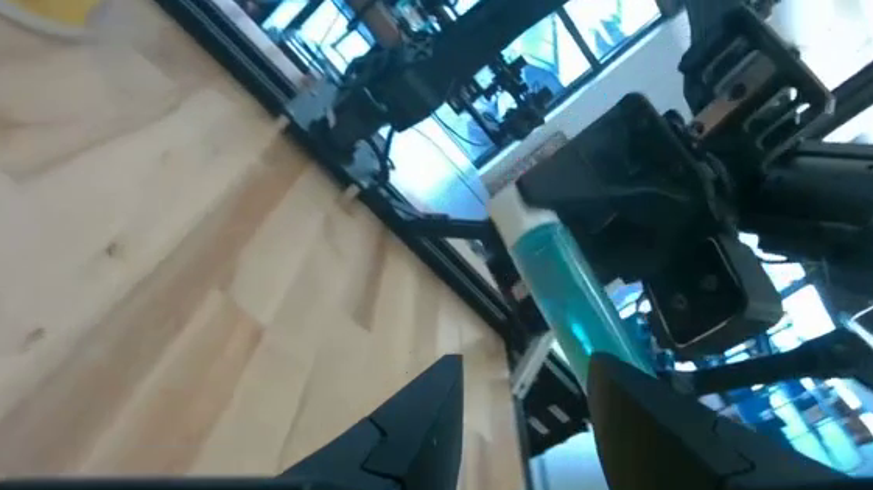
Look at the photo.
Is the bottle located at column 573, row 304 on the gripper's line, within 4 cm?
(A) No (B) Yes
B
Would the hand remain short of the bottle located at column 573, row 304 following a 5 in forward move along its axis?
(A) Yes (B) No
B
